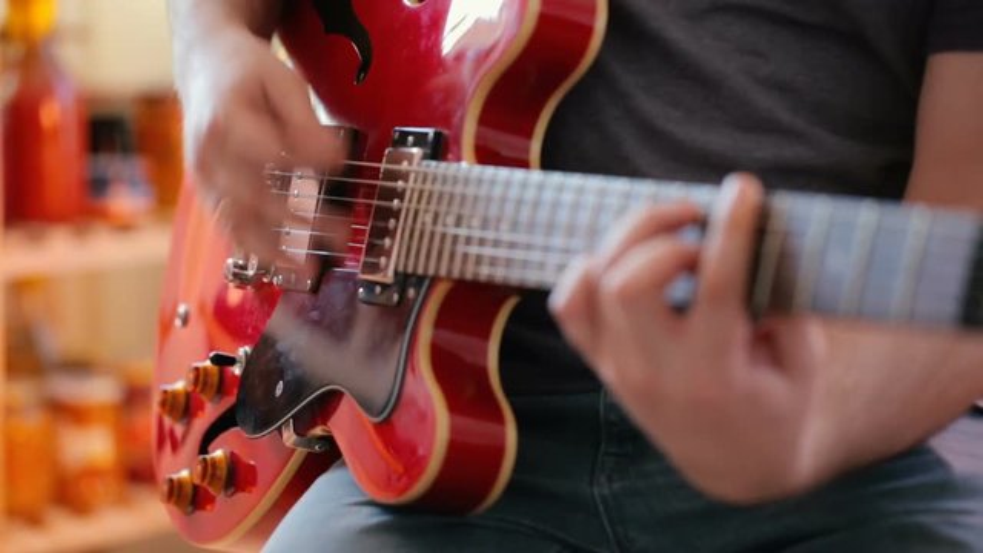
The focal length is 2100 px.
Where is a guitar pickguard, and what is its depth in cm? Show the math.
Pixel: (326, 354)
Endpoints: (237, 401), (424, 294)
Size in the image = sqrt((424 - 237)**2 + (401 - 294)**2) = 215 px
Physical size ~ 11.4 cm
Depth = focal length * physical size / size in the image = 2100 * 11.4 / 215 = 111.3 cm
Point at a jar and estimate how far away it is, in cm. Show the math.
Pixel: (88, 440)
Endpoints: (83, 372), (92, 510)
Size in the image = sqrt((92 - 83)**2 + (510 - 372)**2) = 138 px
Physical size ~ 12.6 cm
Depth = focal length * physical size / size in the image = 2100 * 12.6 / 138 = 191.7 cm
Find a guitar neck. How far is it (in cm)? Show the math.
Pixel: (787, 254)
Endpoints: (377, 208), (980, 268)
Size in the image = sqrt((980 - 377)**2 + (268 - 208)**2) = 606 px
Physical size ~ 25.4 cm
Depth = focal length * physical size / size in the image = 2100 * 25.4 / 606 = 88.0 cm
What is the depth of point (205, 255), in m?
1.28
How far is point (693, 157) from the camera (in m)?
1.08
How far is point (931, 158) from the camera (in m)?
1.04
